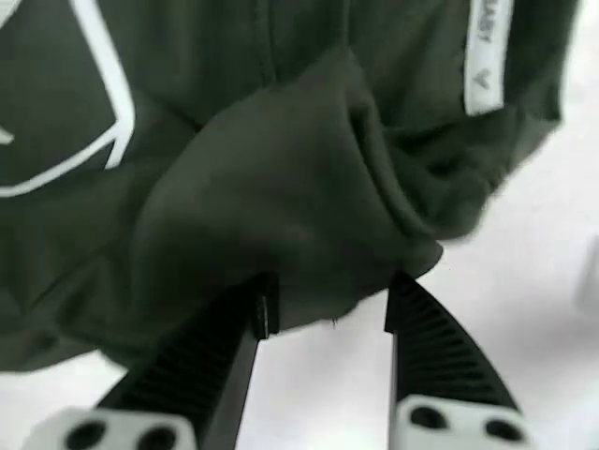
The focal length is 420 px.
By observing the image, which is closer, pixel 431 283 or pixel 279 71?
pixel 279 71

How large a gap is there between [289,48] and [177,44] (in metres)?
0.03

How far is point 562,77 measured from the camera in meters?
0.12

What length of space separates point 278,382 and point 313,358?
0.02 meters

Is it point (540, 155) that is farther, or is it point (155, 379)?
point (540, 155)

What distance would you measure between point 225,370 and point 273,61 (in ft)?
0.29

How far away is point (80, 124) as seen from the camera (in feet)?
0.43

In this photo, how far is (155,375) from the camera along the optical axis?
0.09 metres

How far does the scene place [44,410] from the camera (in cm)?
19.3

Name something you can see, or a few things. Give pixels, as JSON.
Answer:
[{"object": "black shirt", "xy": [280, 187]}]

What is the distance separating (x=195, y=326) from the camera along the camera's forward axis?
105 millimetres

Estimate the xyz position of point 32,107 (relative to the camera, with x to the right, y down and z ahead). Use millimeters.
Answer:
(-82, -36, 130)

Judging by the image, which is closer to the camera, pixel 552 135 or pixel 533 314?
pixel 552 135

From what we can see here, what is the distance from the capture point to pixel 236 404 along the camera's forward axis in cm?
9.9

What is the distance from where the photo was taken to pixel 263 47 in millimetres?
127

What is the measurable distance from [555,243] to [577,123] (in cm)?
4.5

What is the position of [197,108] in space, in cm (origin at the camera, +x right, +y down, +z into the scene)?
(-3.1, -3.6, 13.1)

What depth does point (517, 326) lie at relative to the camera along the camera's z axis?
175 millimetres
